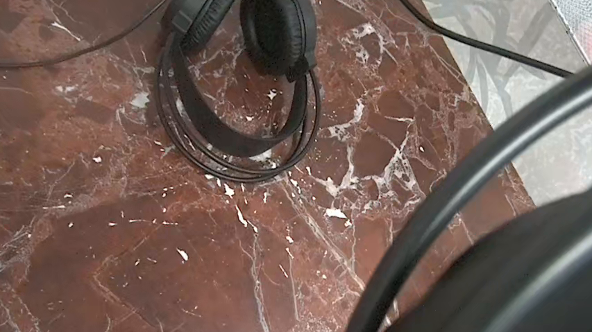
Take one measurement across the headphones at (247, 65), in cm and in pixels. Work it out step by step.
True size ≈ 17.2 cm
Edges: (157, 70), (314, 62)
Size in pixels = √((314 − 157)² + (70 − 62)²) = 157 px
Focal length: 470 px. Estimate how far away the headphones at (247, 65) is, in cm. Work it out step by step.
Distance from the camera = focal length × true size / size in pixels = 470 × 17.2 / 157 = 51.5 cm
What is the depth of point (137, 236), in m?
0.432
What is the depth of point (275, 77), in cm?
59.1
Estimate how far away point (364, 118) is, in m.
0.654
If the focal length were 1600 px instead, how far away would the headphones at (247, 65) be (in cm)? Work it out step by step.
Distance from the camera = focal length × true size / size in pixels = 1600 × 17.2 / 157 = 175.3 cm
